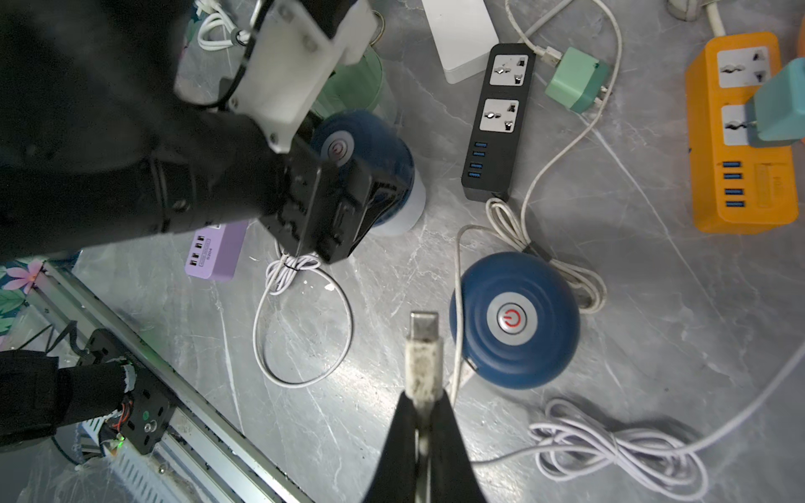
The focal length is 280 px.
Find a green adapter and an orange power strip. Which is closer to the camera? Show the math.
Green adapter: pixel (574, 80), depth ~ 27.3 cm
Orange power strip: pixel (739, 130), depth ~ 22.8 cm
Compare the depths: 22.8 < 27.3
Answer: orange power strip
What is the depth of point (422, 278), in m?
0.311
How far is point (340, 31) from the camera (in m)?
0.139
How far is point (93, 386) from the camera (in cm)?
35.2
